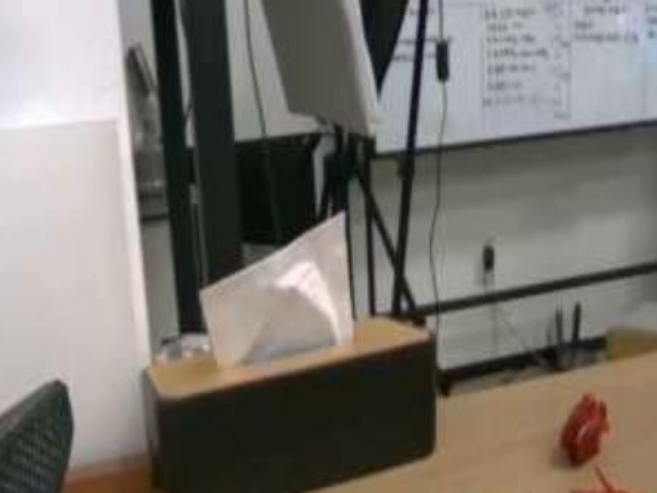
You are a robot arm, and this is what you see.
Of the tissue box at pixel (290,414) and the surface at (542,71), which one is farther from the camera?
My answer is the surface at (542,71).
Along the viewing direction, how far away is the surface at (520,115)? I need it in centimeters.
Its depth is about 270.5 centimeters.
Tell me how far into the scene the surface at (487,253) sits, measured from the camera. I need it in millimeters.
Somewhere near 2987 millimeters.
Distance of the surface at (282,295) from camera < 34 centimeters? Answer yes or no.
no
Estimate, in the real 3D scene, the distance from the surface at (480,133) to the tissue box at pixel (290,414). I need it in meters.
It comes to 2.227 meters.
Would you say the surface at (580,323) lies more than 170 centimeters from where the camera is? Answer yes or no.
yes
